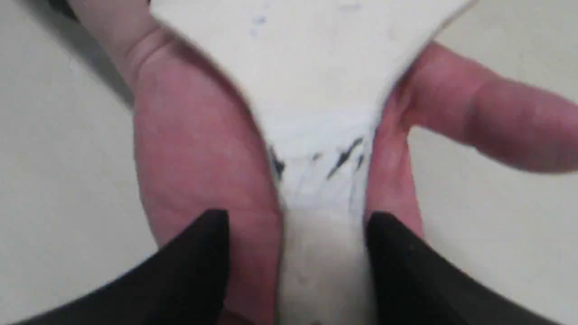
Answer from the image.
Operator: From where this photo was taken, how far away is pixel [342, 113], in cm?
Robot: 11.5cm.
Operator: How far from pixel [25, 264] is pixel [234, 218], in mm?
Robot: 188mm.
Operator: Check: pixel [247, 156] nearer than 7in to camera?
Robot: Yes.
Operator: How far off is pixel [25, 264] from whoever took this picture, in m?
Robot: 0.238m.
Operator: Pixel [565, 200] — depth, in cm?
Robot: 22.9cm.
